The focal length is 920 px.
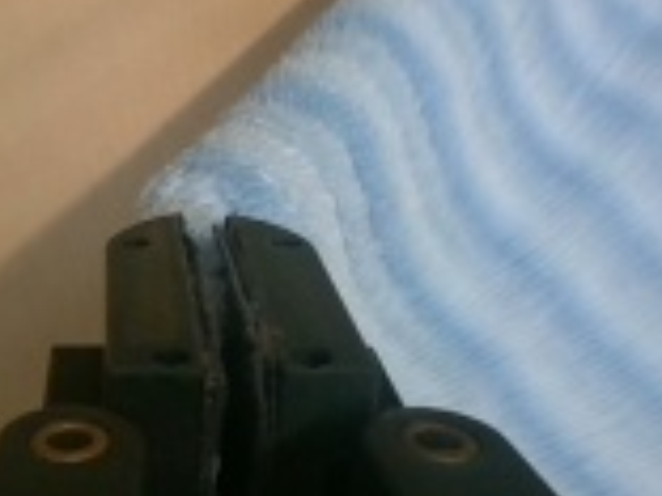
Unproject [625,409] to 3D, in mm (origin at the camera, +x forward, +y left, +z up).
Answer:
(160, -45, -26)

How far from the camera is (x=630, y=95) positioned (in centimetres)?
18.7

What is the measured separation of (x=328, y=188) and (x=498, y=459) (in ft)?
0.241

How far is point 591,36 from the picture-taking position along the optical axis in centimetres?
18.7

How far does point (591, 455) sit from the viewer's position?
154mm

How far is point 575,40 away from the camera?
0.606 feet

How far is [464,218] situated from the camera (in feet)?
0.538

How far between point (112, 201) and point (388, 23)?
0.054m

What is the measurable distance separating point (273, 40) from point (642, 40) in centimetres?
7.2

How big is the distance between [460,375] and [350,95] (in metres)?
0.047

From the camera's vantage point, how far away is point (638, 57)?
0.191 meters

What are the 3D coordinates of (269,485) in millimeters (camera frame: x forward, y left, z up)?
(82, 6, -21)

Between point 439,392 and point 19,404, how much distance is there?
6.4 cm

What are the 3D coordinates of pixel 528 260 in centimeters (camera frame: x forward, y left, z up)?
(16.7, -3.2, -0.2)

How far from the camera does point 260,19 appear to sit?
0.558 ft

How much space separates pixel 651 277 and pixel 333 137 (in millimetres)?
65

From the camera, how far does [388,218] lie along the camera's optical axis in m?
0.153

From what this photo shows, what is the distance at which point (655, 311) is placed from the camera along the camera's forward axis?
17.1 cm
